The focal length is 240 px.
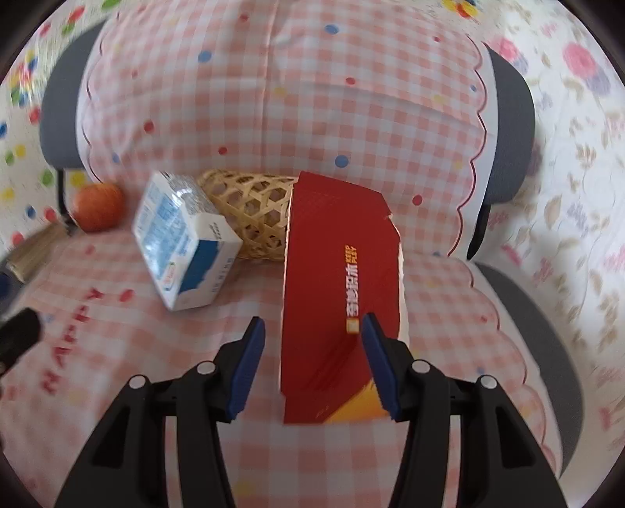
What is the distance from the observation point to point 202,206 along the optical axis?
5.96 inches

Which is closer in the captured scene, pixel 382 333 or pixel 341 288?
pixel 382 333

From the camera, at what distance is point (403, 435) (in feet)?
0.378

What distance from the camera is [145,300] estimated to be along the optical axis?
153 mm

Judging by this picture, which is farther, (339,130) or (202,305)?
(339,130)

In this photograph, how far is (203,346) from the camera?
14.7 centimetres

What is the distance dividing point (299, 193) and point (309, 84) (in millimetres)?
145

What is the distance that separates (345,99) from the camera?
8.20 inches

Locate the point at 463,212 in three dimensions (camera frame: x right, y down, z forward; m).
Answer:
(0.218, -0.073, 0.290)

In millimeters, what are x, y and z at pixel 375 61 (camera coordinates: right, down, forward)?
(71, -222, 188)

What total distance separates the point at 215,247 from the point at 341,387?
0.372ft

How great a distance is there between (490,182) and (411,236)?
15.0 cm

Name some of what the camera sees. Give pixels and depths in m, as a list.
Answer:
- red carton (340, 281): 0.137 m

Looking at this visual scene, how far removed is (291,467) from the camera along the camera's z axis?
0.092 meters

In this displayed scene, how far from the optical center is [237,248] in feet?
0.534

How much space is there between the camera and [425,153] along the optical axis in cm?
24.7

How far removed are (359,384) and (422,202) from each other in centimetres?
25.2

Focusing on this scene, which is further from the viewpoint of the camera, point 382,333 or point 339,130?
point 339,130
